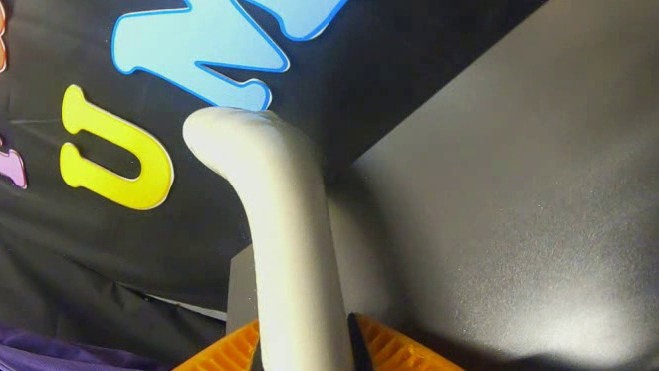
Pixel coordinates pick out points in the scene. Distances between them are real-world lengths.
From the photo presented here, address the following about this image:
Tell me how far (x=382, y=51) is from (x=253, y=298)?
1.225 feet

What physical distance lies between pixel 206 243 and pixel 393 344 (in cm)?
76.7

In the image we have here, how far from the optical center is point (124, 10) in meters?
0.350

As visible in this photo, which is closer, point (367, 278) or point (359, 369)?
point (359, 369)

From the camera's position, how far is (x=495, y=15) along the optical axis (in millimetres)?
334

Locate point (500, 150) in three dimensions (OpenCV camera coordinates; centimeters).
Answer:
(7.2, -1.7, 12.4)

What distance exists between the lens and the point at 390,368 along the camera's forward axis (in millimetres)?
91

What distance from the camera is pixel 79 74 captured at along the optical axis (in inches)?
17.03

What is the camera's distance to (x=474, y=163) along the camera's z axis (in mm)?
134

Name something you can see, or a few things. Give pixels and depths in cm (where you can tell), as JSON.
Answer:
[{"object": "purple garment", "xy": [42, 363]}, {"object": "white garment steamer", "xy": [287, 267], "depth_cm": 10.8}]

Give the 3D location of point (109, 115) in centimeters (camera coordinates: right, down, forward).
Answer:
(-41.1, -15.1, 50.1)

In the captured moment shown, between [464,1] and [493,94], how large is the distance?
1.010 feet

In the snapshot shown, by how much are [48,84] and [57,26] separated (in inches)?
6.03

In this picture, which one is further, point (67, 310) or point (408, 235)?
point (67, 310)

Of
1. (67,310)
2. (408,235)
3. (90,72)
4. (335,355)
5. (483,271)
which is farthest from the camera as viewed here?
(67,310)

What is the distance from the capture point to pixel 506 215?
113mm

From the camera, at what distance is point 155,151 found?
22.10 inches

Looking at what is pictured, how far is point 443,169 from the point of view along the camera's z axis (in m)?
0.149
